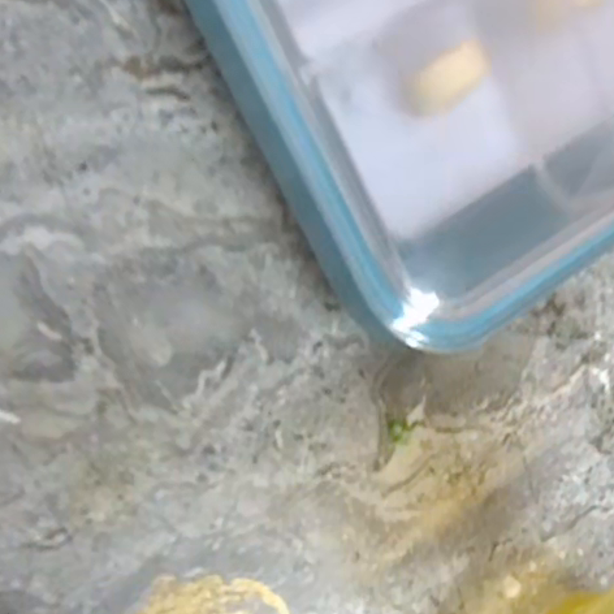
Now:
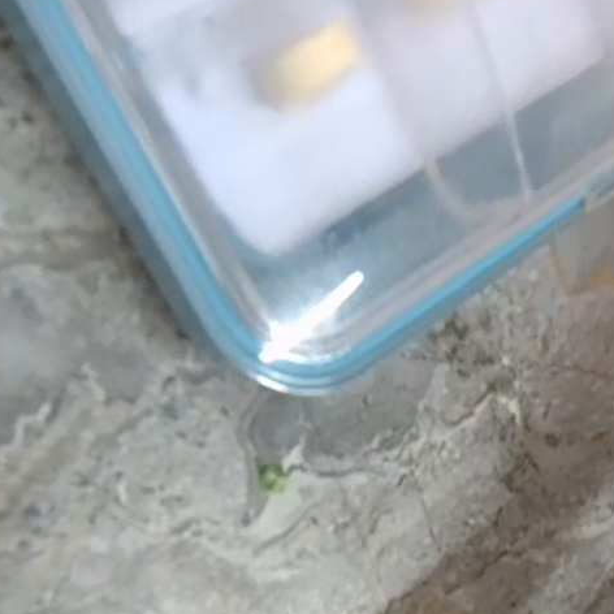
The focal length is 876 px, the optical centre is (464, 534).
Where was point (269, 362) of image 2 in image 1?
[411, 325]
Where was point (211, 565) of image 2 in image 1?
[347, 503]
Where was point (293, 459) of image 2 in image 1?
[416, 416]
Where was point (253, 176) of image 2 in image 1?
[395, 170]
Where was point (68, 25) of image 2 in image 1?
[264, 50]
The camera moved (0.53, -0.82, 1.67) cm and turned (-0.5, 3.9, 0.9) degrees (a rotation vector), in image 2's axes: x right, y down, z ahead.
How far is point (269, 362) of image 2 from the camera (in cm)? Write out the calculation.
In image 1: (411, 325)
Lens distortion: small, but non-square pixels can throw off triangulation
Estimated depth ≈ 8.6 cm
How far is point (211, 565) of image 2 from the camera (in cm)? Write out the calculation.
In image 1: (347, 503)
Lens distortion: small
Corrected for the turn = (347, 503) rotated by (0.5, -3.9, -0.9) degrees = (285, 497)
Parallax in x = 285 − 211 = 74 px
Pixels from centre = 285 − 464 = -179 px
Depth = (focal length × move right − pixels from centre × move ahead) / parallax = (876 × 0.53 − (-179) × 1.67) / 74 = (464.28 − (-298.93)) / 74 = 763.21 / 74 = 10.3 cm
